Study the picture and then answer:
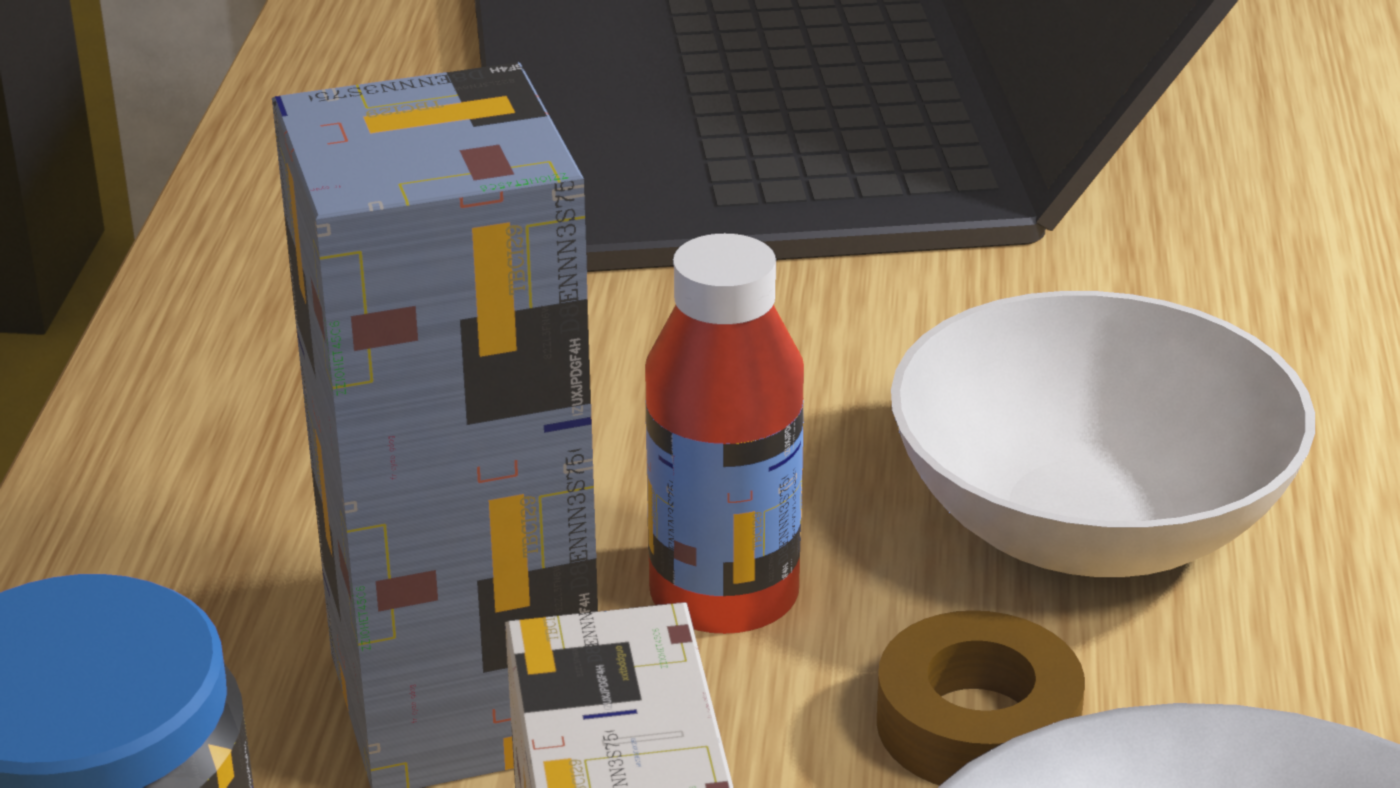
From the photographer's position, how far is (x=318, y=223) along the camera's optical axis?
2.138 feet

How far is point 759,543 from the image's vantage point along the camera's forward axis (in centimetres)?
80.4

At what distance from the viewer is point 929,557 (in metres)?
0.853

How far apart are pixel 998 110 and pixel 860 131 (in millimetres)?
59

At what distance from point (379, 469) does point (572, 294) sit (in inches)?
2.77

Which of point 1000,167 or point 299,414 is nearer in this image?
point 299,414

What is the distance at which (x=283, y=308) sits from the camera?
98.1 centimetres

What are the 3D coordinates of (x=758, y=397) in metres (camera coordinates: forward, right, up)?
(0.775, 0.017, -0.001)

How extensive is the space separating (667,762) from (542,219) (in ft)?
0.621

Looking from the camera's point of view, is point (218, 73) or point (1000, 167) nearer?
point (1000, 167)

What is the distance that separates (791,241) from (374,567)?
33.1cm

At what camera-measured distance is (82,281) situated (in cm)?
273.7

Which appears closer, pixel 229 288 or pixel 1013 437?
pixel 1013 437

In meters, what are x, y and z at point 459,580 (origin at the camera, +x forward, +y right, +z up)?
(0.725, -0.066, -0.052)

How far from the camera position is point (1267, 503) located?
2.654 ft

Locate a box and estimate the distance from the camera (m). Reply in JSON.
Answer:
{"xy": [440, 398], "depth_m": 0.691}

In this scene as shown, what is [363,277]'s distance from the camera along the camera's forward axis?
66.4 centimetres

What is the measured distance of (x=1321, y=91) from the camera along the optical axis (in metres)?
1.123
